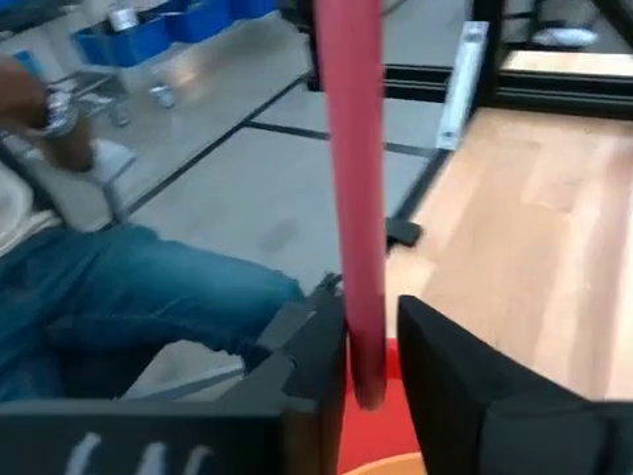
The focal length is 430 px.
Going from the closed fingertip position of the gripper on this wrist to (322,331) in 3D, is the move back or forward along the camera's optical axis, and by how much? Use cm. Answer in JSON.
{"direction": "back", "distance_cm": 2.7}

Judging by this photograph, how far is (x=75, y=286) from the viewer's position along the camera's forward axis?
0.66 meters

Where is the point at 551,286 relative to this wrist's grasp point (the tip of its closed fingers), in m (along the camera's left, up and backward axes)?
(-0.171, -0.020, -0.217)

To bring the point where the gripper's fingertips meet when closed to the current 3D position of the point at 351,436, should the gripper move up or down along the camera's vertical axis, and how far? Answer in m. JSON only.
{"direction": "down", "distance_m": 0.109}

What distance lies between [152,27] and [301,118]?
1.22 meters

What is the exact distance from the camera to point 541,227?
37.1 cm

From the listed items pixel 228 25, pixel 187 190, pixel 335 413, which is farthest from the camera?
pixel 228 25

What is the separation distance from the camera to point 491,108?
1.738 ft

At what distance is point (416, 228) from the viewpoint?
15.52 inches

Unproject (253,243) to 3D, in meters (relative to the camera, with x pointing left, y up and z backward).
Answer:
(0.230, -0.022, -1.582)

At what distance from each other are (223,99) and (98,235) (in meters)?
2.12

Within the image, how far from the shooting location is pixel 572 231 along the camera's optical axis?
0.36 m

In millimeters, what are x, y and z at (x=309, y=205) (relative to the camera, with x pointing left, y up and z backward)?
(27, 127, -1682)

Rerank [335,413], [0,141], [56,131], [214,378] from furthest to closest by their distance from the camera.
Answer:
[214,378] > [0,141] > [56,131] > [335,413]

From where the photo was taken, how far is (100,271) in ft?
2.16

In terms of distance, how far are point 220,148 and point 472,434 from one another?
222.0cm

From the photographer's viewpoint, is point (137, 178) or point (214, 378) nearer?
point (214, 378)

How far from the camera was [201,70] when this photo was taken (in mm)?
3076

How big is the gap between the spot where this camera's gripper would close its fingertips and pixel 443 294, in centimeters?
25.1

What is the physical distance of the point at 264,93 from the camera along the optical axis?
260.6 centimetres

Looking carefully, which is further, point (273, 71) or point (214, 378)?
point (273, 71)

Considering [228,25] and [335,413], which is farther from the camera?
[228,25]

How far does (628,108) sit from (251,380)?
551 mm

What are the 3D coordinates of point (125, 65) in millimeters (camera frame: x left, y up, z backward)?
(1168, 1056, -2630)

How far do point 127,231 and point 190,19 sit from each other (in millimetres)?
2551

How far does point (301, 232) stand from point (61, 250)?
94.1 centimetres

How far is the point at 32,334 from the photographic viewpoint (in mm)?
640
